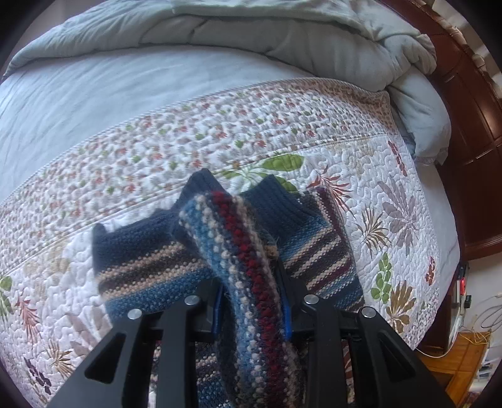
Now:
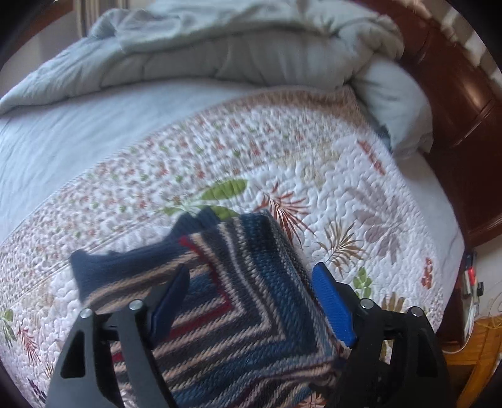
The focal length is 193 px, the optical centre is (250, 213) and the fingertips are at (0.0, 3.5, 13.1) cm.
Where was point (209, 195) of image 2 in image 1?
[269, 164]
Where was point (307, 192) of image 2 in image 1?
[350, 178]
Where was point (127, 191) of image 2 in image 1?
[178, 148]
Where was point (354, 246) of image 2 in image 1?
[381, 232]
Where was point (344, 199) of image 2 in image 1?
[376, 191]
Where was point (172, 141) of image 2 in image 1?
[230, 106]
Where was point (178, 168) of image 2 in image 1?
[237, 133]
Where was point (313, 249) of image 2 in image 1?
[352, 229]
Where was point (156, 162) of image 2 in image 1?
[212, 123]
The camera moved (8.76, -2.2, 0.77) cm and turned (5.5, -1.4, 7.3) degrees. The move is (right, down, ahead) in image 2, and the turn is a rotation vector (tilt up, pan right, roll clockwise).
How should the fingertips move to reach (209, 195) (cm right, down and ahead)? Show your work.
Match in image 1: (269, 164)
Lens distortion: small
Corrected for the turn = (269, 164) rotated by (-5.5, 1.4, -7.3) degrees = (268, 181)
Disparity in x = 268 - 209 = 59 px
Pixels from centre = 268 - 250 = 18 px
Depth = (focal length · move right - pixels from centre · move ahead) / disparity = (193 · 8.76 - 18 · 0.77) / 59 = (1690.68 - 13.86) / 59 = 1676.82 / 59 = 28.4 cm
Right of the camera ≈ -6.2 cm
Down from the camera ≈ -2.8 cm
From the fingertips = (right, down, depth) - fingertips = (-6.2, -2.8, 28.4) - (0.0, 3.5, 13.1) = (-6.2, -6.3, 15.3) cm
Would the fingertips close on that exact spot? no
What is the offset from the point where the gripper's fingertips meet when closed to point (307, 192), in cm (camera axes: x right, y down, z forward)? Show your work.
Match in image 1: (350, 178)
Lens distortion: too large to triangulate
Depth ≈ 30.5 cm
Right of the camera ≈ 9.2 cm
Down from the camera ≈ -3.5 cm
From the fingertips = (right, down, depth) - fingertips = (9.2, -3.5, 30.5) - (0.0, 3.5, 13.1) = (9.2, -7.0, 17.4) cm
Would the fingertips close on that exact spot? no
